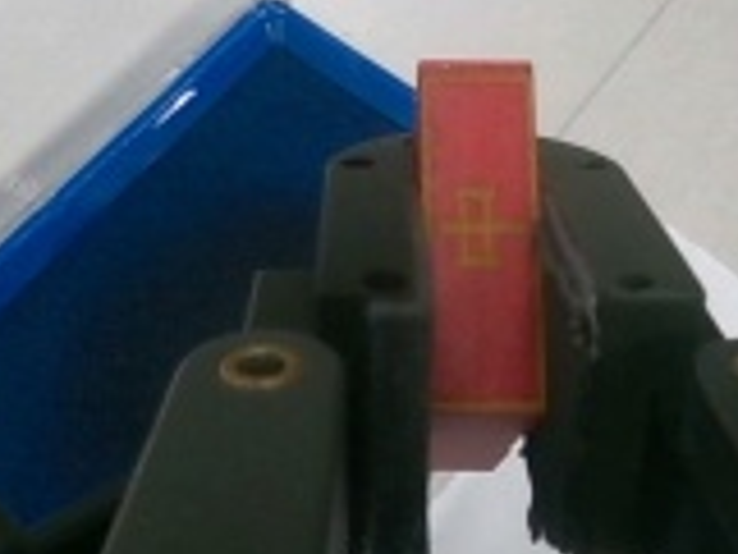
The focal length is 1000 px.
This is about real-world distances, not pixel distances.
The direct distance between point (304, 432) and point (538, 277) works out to thirty-eight millimetres.
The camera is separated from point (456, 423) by one hundred one millimetres.
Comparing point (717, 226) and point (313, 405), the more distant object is point (717, 226).
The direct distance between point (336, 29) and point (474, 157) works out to one hundred thirty-seven millimetres.
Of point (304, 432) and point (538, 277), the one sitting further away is point (538, 277).
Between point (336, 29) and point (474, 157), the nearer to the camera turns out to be point (474, 157).
